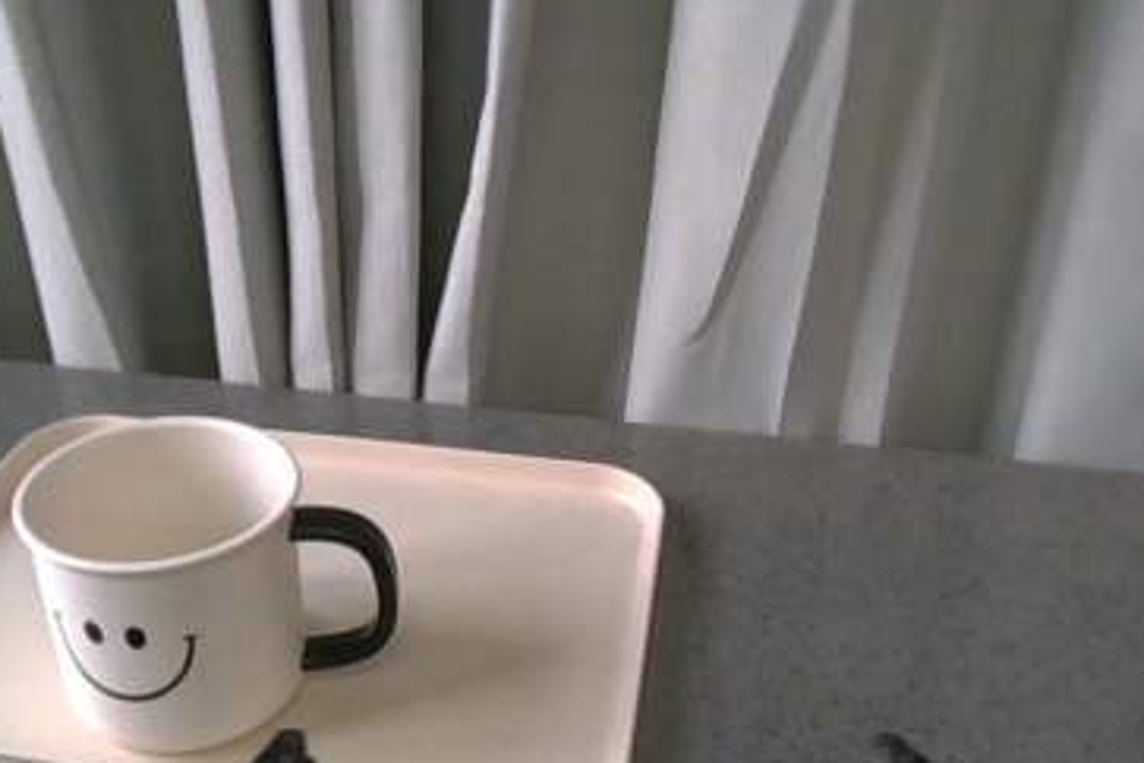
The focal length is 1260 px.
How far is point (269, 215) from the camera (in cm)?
62.4
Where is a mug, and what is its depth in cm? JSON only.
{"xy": [159, 528], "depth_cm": 46.7}
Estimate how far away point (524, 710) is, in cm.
45.7
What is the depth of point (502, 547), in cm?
54.5
